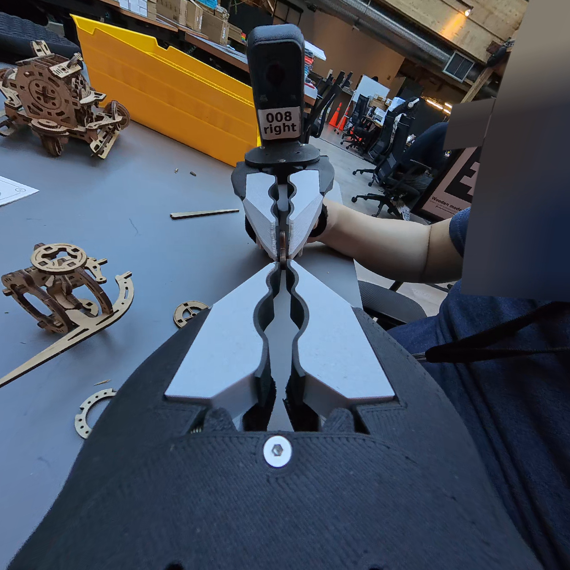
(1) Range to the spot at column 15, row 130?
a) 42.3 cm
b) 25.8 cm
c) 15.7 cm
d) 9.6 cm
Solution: b
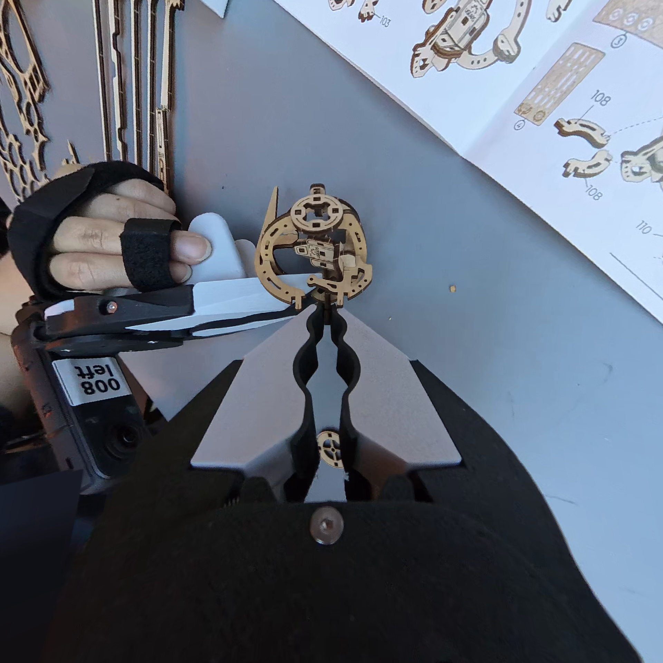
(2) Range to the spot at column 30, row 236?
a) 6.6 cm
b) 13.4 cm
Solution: b
